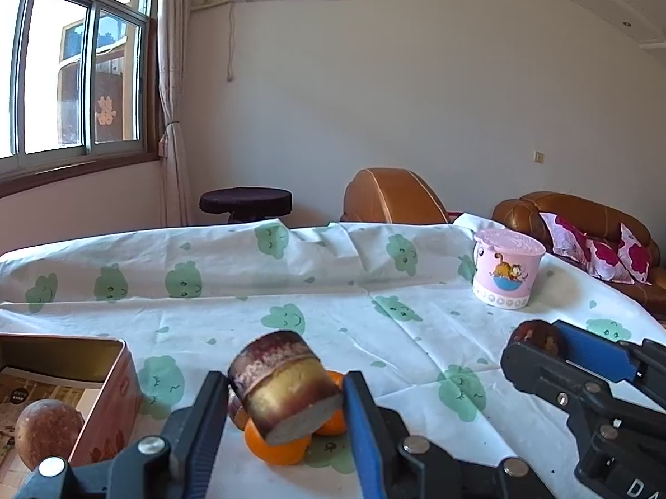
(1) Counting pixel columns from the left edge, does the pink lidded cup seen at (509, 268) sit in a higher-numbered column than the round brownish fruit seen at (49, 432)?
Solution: yes
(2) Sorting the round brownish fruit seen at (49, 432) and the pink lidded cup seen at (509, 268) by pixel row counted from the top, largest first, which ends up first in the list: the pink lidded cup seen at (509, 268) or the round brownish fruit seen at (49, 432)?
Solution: the round brownish fruit
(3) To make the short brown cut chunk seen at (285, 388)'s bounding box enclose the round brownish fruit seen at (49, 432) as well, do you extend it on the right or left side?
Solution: left
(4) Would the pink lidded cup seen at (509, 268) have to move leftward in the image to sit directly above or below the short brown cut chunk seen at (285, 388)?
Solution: yes
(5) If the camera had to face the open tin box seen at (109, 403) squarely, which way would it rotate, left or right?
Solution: left
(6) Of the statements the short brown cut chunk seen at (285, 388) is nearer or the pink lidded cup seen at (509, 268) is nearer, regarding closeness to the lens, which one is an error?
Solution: the pink lidded cup is nearer
